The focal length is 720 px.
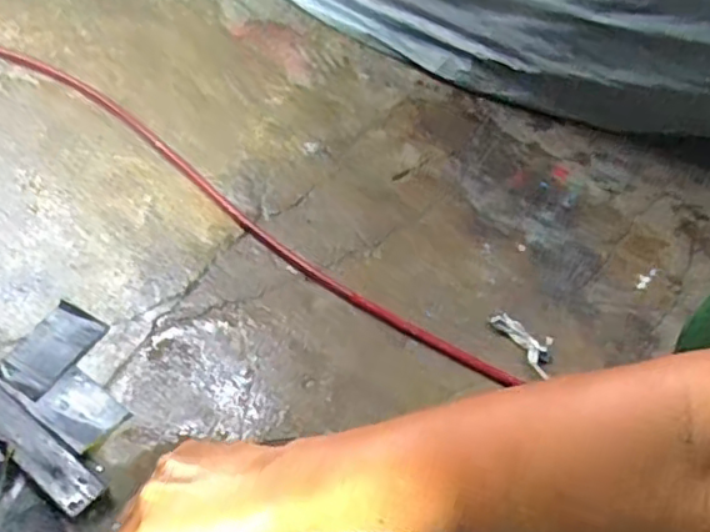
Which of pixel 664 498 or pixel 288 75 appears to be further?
pixel 288 75

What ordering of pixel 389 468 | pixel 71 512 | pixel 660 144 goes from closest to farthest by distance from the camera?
pixel 389 468 < pixel 71 512 < pixel 660 144

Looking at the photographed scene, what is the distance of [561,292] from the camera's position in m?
0.955

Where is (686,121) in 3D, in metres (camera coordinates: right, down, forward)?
(0.491, -0.213, 1.079)

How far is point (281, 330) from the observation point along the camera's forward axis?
878 mm

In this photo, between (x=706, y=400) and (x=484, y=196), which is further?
(x=484, y=196)

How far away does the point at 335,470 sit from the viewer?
1.420 feet

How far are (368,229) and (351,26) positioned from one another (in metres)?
0.459

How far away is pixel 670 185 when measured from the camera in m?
1.100

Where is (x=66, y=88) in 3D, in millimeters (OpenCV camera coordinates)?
(-446, -275, 1123)

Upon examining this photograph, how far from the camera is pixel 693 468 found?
33.2 cm

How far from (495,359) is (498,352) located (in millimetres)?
11

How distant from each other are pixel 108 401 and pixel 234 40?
26.99 inches

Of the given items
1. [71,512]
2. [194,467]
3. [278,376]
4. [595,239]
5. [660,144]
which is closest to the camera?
[194,467]

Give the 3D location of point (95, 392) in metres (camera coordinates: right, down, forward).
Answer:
(-0.291, 0.142, 0.808)

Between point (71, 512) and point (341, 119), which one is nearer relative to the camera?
point (71, 512)

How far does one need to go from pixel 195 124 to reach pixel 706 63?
2.350 feet

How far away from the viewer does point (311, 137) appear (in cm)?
108.7

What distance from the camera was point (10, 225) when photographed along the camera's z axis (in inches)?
37.35

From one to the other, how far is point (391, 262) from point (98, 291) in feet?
1.217

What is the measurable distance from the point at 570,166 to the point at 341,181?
34.9 cm

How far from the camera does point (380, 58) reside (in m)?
1.238

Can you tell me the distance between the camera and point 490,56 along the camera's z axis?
113.2 centimetres
